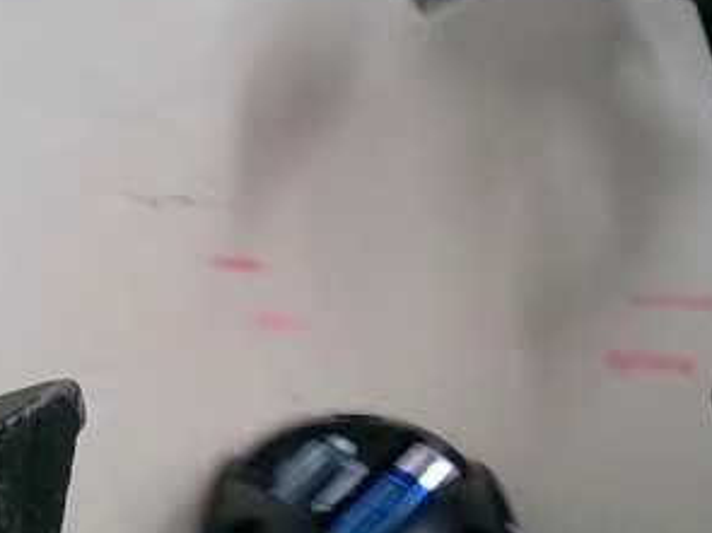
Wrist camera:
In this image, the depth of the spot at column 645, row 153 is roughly 269 mm.
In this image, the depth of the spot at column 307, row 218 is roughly 245 mm.
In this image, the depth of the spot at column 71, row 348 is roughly 213 mm.
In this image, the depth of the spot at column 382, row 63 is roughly 288 mm.
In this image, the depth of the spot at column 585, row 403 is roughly 212 mm.
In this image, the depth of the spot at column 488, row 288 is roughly 233 mm.
